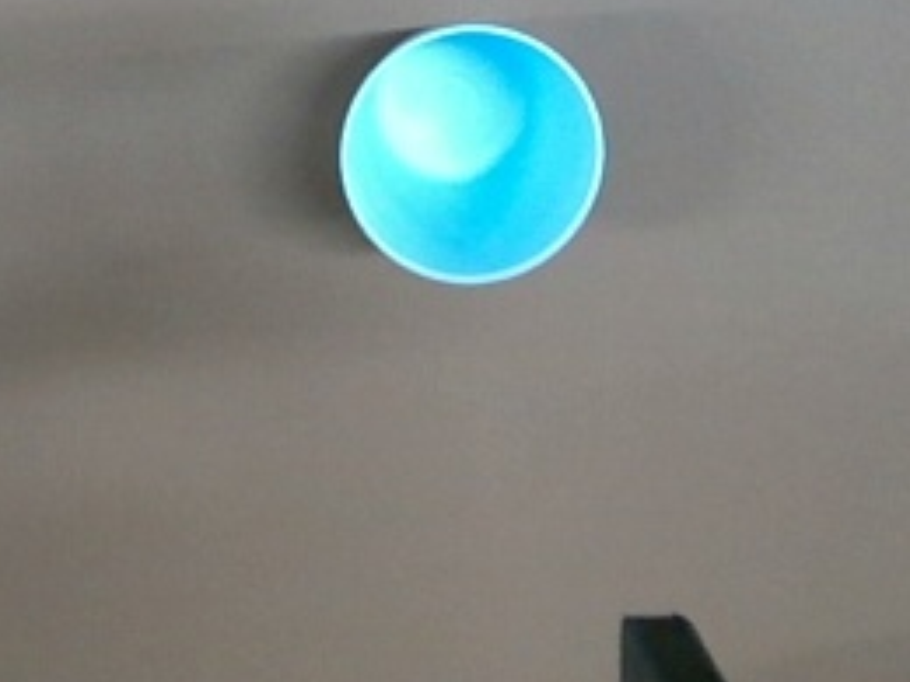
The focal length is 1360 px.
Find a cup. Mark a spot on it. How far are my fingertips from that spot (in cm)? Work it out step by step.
Where the fingertips would meet: pixel (227, 638), depth: about 16.4 cm
Cup: pixel (474, 131), depth: about 45.9 cm
Forward = object depth - fingertip depth = 45.9 - 16.4 = 29.5 cm
Right of the fingertips: about 6.4 cm
Down from the fingertips: about -6.5 cm
Distance = sqrt(forward^2 + right^2 + down^2) = sqrt(29.5^2 + 6.4^2 + (-6.5)^2) = 30.9 cm
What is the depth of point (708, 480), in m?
0.50
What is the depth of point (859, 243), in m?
0.47
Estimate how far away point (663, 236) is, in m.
0.48
